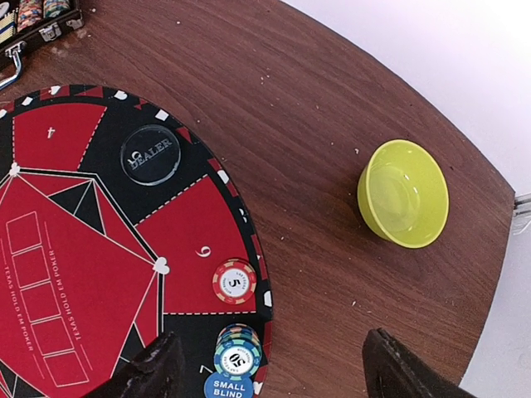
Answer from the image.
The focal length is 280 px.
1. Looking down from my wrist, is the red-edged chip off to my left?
yes
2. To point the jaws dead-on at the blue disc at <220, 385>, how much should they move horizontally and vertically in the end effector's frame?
4.9 centimeters left, then 17.1 centimeters down
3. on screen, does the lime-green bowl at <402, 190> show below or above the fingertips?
above
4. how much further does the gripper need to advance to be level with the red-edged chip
13.9 centimeters
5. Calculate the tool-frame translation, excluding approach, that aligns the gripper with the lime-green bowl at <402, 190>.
15.5 centimeters right, then 2.8 centimeters down
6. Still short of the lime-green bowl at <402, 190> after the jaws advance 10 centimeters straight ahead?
yes
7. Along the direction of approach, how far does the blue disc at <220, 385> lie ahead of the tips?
7.4 centimeters
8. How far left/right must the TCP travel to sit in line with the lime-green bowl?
15.5 centimeters right
